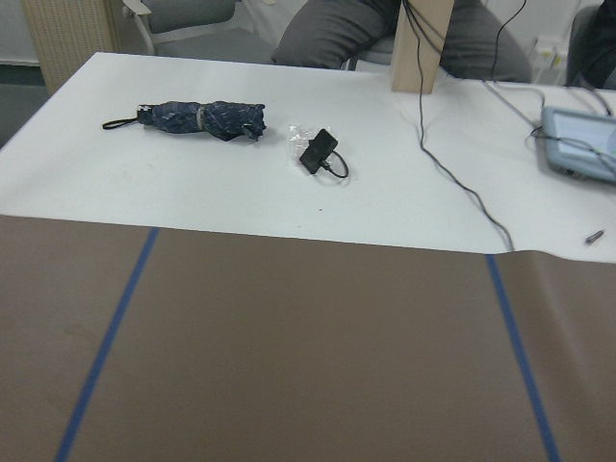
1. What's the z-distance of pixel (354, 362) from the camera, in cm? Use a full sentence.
In camera coordinates, pixel (354, 362) has a depth of 39.1 centimetres.
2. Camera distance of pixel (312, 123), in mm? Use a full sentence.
Pixel (312, 123) appears at a camera distance of 746 millimetres.
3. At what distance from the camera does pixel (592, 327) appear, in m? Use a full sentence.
The estimated depth of pixel (592, 327) from the camera is 0.369 metres.
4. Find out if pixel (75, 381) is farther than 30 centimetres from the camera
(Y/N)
Y.
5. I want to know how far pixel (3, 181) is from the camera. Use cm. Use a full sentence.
Along the camera's viewing axis, pixel (3, 181) is 63.8 centimetres out.
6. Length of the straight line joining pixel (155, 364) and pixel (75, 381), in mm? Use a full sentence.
The straight-line distance between pixel (155, 364) and pixel (75, 381) is 69 millimetres.
